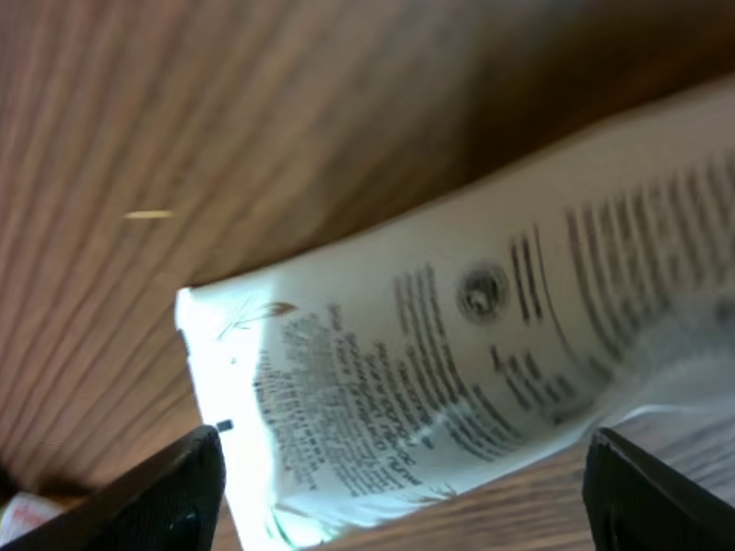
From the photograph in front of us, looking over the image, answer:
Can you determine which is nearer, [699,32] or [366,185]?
[699,32]

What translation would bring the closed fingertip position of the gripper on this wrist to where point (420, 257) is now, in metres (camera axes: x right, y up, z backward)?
(0.005, 0.038, -0.011)

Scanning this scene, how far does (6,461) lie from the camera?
0.236m

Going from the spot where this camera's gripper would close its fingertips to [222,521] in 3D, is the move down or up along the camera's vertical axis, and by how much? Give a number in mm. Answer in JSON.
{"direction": "down", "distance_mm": 59}

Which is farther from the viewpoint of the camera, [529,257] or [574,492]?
[574,492]

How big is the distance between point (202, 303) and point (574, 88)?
0.348 feet

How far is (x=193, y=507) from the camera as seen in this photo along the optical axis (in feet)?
0.282

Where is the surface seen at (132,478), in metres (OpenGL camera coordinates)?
(-0.034, -0.029, -0.074)

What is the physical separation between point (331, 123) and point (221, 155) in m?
0.031

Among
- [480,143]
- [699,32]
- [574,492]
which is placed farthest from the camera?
[574,492]

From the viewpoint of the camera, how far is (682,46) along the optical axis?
78 millimetres

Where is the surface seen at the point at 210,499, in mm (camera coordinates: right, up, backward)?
(-29, -41, -93)

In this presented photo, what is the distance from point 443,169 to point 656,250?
0.043 meters

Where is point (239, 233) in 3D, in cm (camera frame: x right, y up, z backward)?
(-3.2, 1.1, -12.9)

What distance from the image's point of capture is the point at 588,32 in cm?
8.2

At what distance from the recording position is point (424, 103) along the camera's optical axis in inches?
3.86

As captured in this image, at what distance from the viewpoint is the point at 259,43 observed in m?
0.105

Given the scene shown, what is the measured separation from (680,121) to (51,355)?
0.670ft

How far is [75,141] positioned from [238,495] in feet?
0.344

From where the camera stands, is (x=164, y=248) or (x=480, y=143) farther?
(x=164, y=248)

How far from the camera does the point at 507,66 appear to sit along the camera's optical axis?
9.0 centimetres

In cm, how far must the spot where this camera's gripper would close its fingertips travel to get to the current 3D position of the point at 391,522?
7.7

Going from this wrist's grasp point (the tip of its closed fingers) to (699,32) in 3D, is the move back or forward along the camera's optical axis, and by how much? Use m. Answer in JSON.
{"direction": "back", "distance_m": 0.018}

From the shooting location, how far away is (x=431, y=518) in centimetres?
15.0

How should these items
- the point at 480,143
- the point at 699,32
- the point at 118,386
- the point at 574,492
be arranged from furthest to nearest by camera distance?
the point at 118,386
the point at 574,492
the point at 480,143
the point at 699,32

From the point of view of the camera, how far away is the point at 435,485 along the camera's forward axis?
0.397 ft

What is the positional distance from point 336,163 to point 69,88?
74mm
